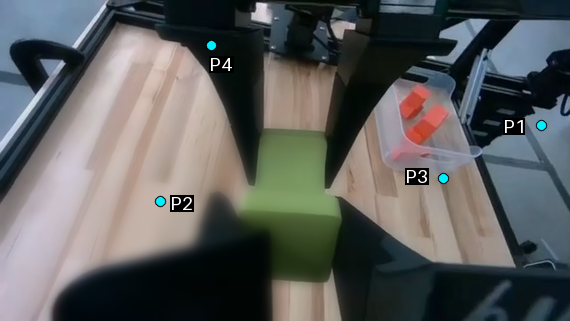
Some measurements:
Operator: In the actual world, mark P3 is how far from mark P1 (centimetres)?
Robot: Around 240.5 cm.
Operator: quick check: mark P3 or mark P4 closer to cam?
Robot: That's mark P4.
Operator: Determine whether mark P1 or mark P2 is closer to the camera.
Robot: Mark P2, by the look of it.
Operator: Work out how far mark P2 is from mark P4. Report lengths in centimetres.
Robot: Best guess: 34.1 cm.
